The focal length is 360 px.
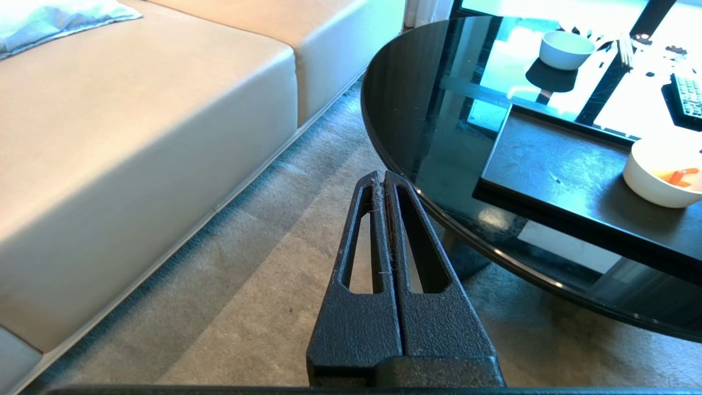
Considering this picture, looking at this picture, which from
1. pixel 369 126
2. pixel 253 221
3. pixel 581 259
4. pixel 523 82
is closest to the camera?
pixel 581 259

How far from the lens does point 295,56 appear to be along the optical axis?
957mm

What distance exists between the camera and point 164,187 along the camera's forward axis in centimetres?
69.3

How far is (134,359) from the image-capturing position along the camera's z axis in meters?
0.778

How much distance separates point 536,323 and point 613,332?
0.606 feet

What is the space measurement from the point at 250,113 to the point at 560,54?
731mm

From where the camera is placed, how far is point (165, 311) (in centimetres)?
85.3

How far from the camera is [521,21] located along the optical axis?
103.9cm

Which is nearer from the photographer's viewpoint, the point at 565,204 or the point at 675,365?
the point at 565,204

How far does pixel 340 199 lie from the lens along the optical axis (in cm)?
111.4

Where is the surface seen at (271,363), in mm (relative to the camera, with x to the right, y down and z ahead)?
(-175, 343, 785)

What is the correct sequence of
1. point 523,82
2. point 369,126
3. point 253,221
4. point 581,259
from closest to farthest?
point 581,259 → point 369,126 → point 523,82 → point 253,221

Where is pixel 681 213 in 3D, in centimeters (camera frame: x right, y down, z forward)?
(48.8, 1.1, 53.0)

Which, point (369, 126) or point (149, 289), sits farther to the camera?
point (149, 289)

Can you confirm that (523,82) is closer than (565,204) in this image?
No

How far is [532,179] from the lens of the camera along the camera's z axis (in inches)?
21.99

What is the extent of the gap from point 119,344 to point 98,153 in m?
0.462

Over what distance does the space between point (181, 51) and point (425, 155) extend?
62.8 cm

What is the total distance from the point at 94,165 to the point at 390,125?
0.492m

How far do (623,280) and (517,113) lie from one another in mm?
352

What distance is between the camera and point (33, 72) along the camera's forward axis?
713 millimetres

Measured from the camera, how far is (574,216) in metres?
0.504

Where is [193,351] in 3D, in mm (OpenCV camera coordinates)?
(-347, 321, 793)
